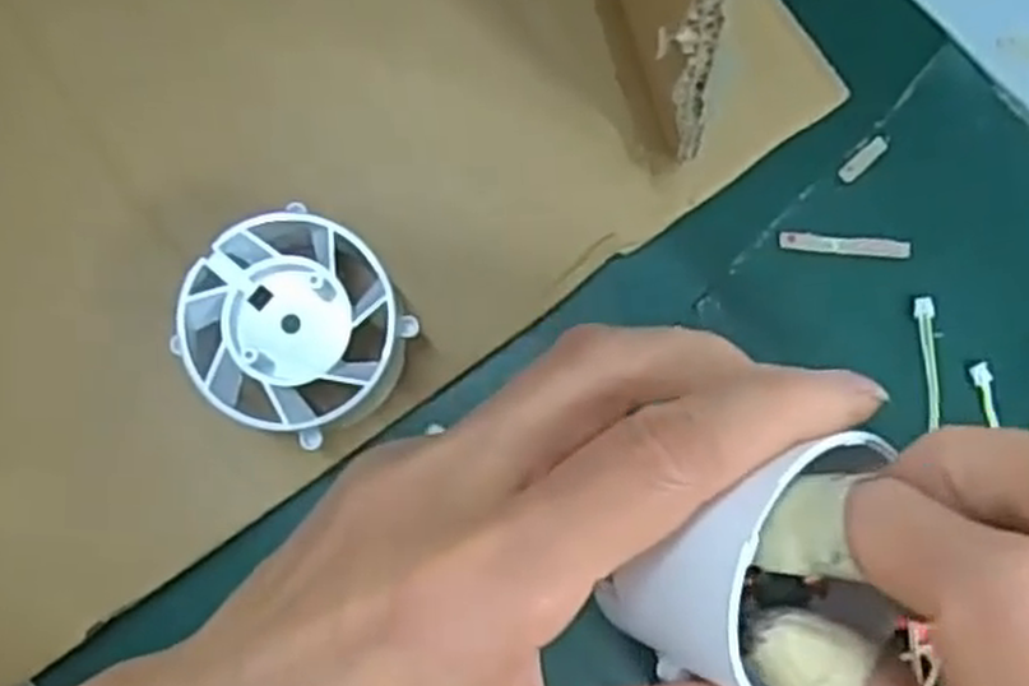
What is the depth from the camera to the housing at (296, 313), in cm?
24.5
